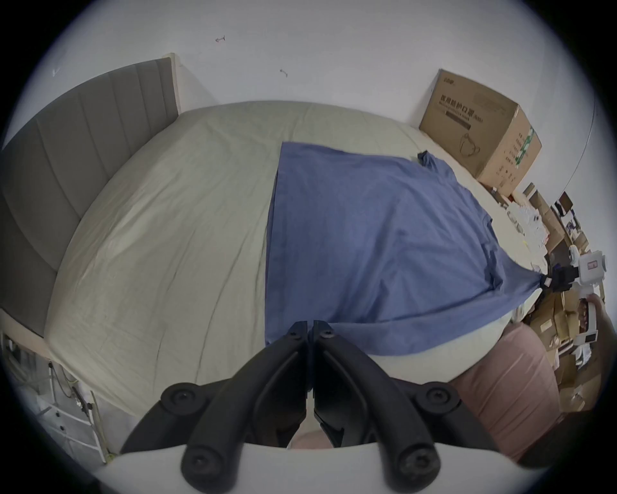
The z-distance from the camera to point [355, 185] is three hundred forty-five millimetres.
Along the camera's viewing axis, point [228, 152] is three hundred seventy-seven millimetres out.
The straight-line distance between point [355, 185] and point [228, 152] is three hundred ten millimetres.
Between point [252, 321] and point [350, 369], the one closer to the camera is point [350, 369].
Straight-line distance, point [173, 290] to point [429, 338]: three hundred forty-five millimetres.
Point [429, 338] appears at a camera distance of one hundred ninety-four millimetres.
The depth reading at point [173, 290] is one hundred ninety millimetres.
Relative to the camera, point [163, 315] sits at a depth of one hundred seventy millimetres.
